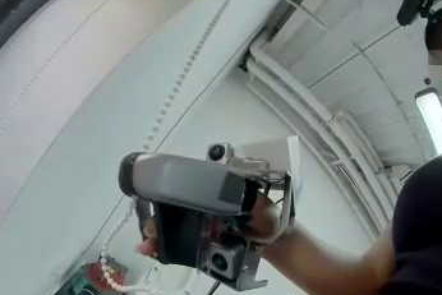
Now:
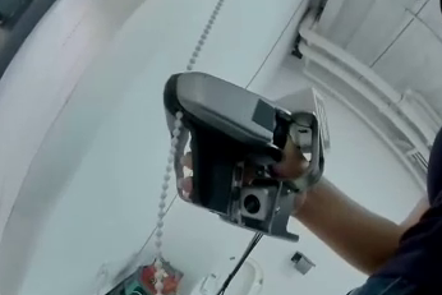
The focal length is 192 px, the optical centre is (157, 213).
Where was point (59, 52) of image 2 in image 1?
[42, 81]
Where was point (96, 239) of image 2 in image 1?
[54, 245]
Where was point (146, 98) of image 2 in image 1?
[114, 127]
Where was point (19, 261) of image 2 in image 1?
out of view
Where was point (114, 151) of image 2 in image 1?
[81, 172]
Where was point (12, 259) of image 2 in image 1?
out of view
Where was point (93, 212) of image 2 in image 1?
[56, 224]
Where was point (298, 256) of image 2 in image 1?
hidden
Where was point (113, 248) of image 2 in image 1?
[65, 250]
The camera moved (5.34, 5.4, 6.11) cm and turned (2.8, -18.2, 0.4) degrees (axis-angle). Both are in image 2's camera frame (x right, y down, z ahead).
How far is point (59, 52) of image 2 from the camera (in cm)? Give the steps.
Match in image 1: (42, 81)
Lens distortion: too large to triangulate
Depth by eye ≈ 21.5 cm
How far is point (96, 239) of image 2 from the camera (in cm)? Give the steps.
Match in image 1: (54, 245)
Lens distortion: too large to triangulate
Depth by eye ≈ 57.2 cm
